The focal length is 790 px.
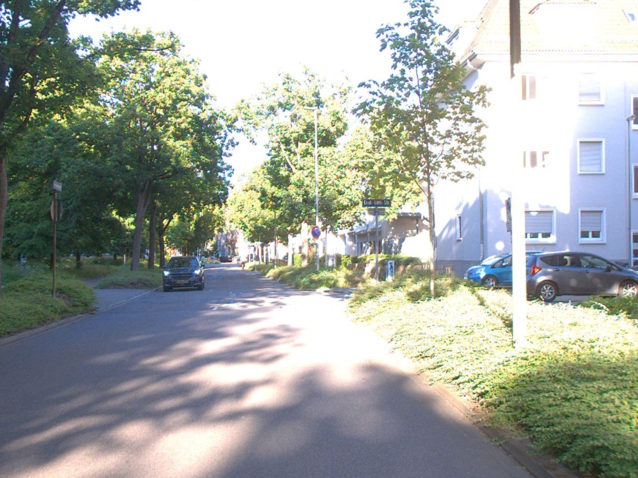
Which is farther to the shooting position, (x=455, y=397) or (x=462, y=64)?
(x=462, y=64)

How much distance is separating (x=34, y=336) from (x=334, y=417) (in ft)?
33.2

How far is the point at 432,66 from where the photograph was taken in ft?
51.6

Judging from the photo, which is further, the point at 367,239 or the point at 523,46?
the point at 367,239

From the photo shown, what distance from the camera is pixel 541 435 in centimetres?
633

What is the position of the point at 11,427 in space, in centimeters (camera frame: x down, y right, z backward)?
(165, -282, -714)

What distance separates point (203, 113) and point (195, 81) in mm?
2977

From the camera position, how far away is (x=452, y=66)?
53.7 ft

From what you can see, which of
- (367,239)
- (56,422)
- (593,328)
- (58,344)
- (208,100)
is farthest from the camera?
(367,239)

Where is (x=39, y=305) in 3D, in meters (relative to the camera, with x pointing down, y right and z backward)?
(1.50, -6.61, -18.45)

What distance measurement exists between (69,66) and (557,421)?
1386cm

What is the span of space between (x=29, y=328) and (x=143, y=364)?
6.34 m

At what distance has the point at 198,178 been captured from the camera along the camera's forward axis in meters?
56.0

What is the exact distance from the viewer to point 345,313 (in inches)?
798

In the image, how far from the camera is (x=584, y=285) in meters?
24.7

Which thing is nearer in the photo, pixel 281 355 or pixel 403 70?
pixel 281 355

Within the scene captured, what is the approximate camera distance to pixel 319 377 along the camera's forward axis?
988 cm

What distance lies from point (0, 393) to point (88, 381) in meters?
1.09

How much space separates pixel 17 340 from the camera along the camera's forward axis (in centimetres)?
1513

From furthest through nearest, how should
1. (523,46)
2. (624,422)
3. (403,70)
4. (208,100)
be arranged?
(208,100) → (403,70) → (523,46) → (624,422)

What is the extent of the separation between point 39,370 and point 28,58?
8.39 meters

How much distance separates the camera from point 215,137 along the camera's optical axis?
148ft

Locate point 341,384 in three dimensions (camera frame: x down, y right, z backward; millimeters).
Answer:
(1651, 267, -9396)
